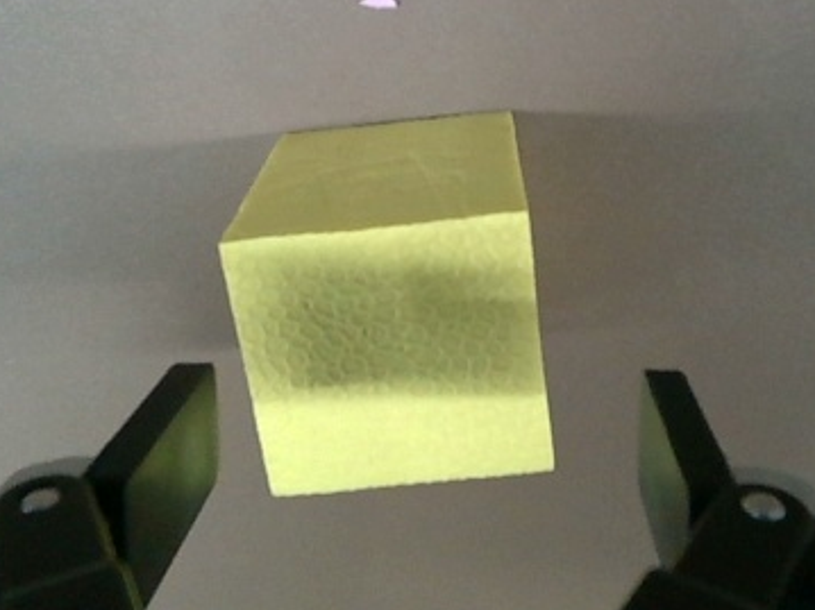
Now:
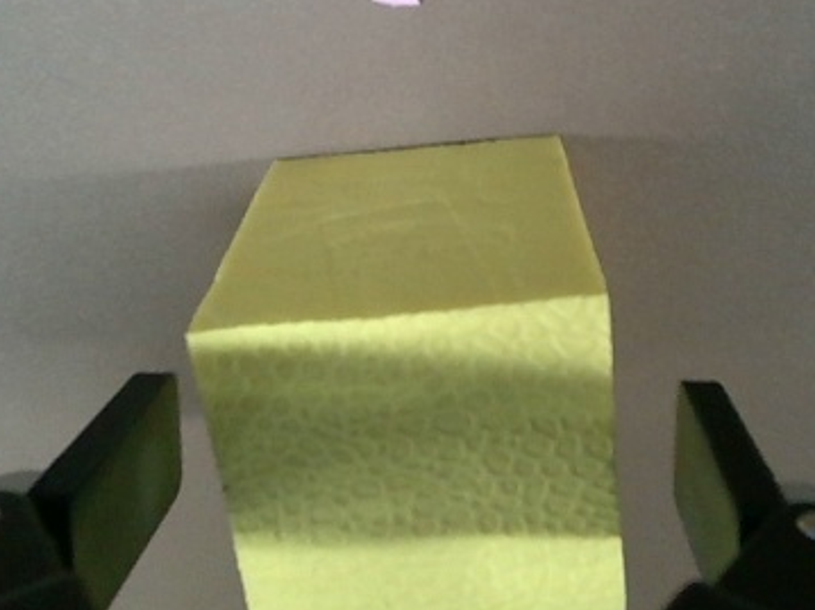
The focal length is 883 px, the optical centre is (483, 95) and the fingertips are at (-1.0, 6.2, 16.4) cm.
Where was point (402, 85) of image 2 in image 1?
[384, 72]
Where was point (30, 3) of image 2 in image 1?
[91, 9]
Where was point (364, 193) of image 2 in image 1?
[353, 154]
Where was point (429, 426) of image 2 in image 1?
[398, 315]
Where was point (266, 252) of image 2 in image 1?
[277, 193]
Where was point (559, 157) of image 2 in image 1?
[508, 125]
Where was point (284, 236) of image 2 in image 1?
[291, 183]
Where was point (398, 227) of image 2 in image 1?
[377, 175]
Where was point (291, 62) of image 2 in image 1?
[296, 54]
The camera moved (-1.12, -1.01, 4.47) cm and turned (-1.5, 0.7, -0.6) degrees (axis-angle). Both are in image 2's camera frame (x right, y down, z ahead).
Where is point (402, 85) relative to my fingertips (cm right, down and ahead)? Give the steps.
Same point in image 1: (384, 72)
Lens distortion: small
With the camera's turn undone = (384, 72) rotated by (1.5, -0.7, 0.6) degrees = (373, 48)
Disparity in y = 48 - 85 = -37 px
Pixels from centre = 48 - 95 = -47 px
Depth = (focal length * move down - pixels from centre * move ahead) / disparity = (883 * (-1.01) - (-47) * 4.47) / (-37) = (-891.83 - (-210.09)) / (-37) = -681.74 / (-37) = 18.4 cm
Right of the camera = (x - centre x) * depth / focal length = (402 - 483) * 18.4 / 883 = -1.7 cm
Down from the camera = (y - centre y) * depth / focal length = (85 - 95) * 18.4 / 883 = -0.2 cm
Offset = (right, down, depth) - fingertips = (-1.7, -0.2, 18.4) - (-1.0, 6.2, 16.4) = (-0.7, -6.4, 2.0) cm
Is that point where the fingertips would close? no
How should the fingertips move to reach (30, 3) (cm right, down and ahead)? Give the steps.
Same point in image 1: (91, 9)
Lens distortion: small
With the camera's turn undone = (91, 9) rotated by (1.5, -0.7, 0.6) degrees = (78, -19)
Disparity in x = 78 - 30 = 48 px
Pixels from centre = 78 - 483 = -405 px
Depth = (focal length * move right - pixels from centre * move ahead) / disparity = (883 * (-1.12) - (-405) * 4.47) / 48 = (-988.96 - (-1810.35)) / 48 = 821.39 / 48 = 17.1 cm
Right of the camera = (x - centre x) * depth / focal length = (30 - 483) * 17.1 / 883 = -8.8 cm
Down from the camera = (y - centre y) * depth / focal length = (3 - 95) * 17.1 / 883 = -1.8 cm
Offset = (right, down, depth) - fingertips = (-8.8, -1.8, 17.1) - (-1.0, 6.2, 16.4) = (-7.8, -8.0, 0.7) cm
Is that point where the fingertips would close? no
